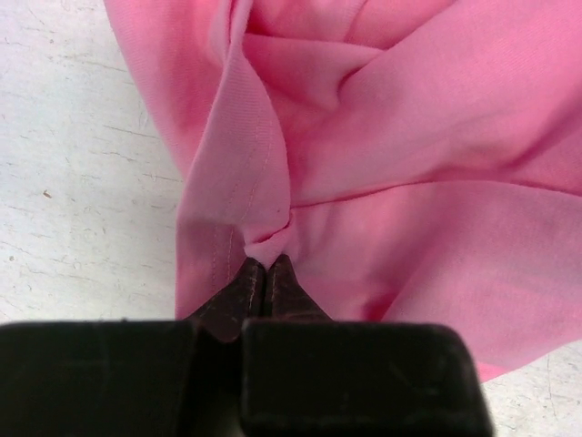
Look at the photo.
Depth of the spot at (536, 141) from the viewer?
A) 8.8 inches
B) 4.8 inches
B
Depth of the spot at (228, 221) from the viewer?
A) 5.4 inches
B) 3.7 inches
A
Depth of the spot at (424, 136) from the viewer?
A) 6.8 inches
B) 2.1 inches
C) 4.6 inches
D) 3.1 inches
C
